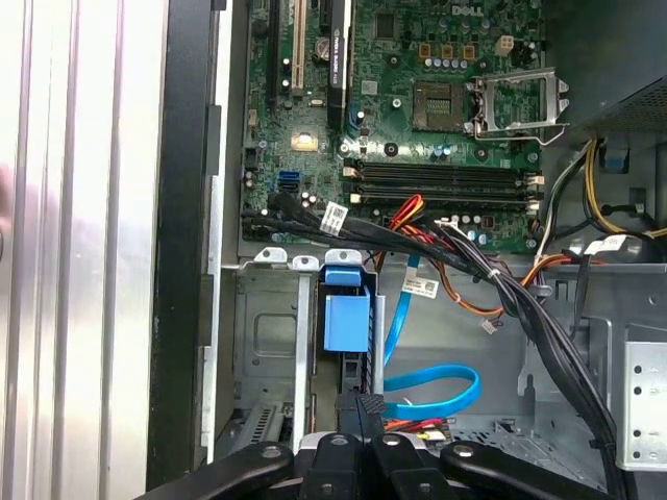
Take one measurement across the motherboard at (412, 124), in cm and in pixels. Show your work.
Real span ~ 22.0 cm
Edges: (245, 122), (520, 126)
Apparent span = sqrt((520 - 245)**2 + (126 - 122)**2) = 275 px
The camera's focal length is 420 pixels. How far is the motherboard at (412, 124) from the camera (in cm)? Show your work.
Distance from the camera = focal length * real span / apparent span = 420 * 22.0 / 275 = 33.6 cm
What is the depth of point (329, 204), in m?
0.260
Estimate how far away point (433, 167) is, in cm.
33.3
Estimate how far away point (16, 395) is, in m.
0.346
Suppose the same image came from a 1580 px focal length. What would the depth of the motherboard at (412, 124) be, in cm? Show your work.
Distance from the camera = focal length * real span / apparent span = 1580 * 22.0 / 275 = 126.4 cm
